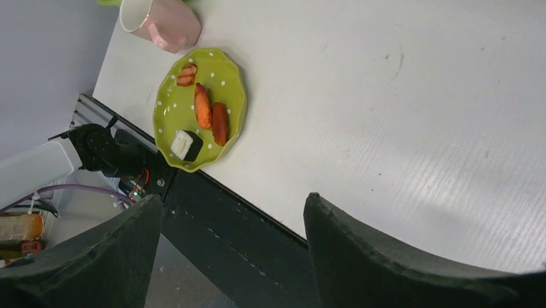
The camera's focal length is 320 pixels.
Where's the pink mug relative to the claw, left or right? Tell me briefly.
=> Left, that's it.
What distance along the pointing axis separates the jaws from the pink mug, in m? Tell me briefly.
=> The pink mug: 0.375 metres.
What's the camera depth reading for the sushi roll, in m? Tell me briefly.
=> It's roughly 0.495 metres from the lens.
Project the fingertip-to-green dotted plate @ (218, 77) vector onto the approach axis: how long is it, in m? Tell me briefly.
=> The green dotted plate is 0.338 metres ahead.
The green dotted plate right of the gripper?
=> No
